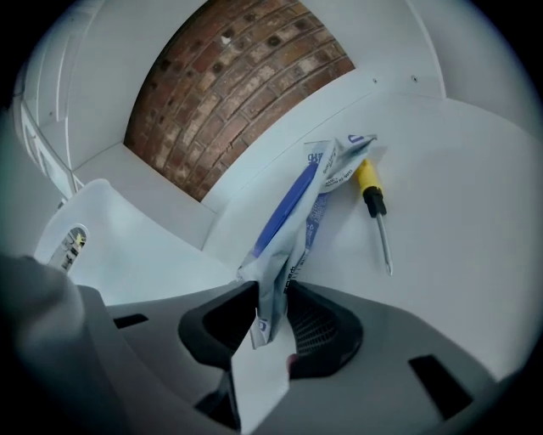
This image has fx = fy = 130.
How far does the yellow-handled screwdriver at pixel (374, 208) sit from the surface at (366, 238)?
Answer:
26 millimeters
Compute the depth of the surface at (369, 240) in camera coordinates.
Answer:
90 millimeters
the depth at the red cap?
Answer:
This image doesn't seem to have a red cap in it.
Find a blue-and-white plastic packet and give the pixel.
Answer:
(293, 204)
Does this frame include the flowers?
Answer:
no
